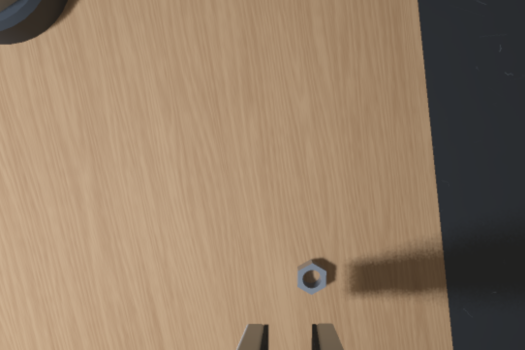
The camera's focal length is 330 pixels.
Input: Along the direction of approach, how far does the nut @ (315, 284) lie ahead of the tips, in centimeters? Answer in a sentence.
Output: The forward offset of the nut @ (315, 284) from the gripper's fingertips along the gripper's pointing direction is 7.1cm.
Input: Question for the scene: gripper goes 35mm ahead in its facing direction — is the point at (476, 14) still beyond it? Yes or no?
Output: yes
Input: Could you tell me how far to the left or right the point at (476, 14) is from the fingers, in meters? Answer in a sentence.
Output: The left-right offset of the point at (476, 14) with respect to the end effector is 0.123m right.
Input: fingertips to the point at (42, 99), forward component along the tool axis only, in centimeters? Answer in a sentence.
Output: The forward offset of the point at (42, 99) from the gripper's fingertips along the gripper's pointing direction is 7.4cm.
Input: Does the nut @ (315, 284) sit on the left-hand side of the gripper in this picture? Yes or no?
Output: no
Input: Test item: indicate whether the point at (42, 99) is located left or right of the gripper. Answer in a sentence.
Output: With the gripper as reference, the point at (42, 99) sits to the left.
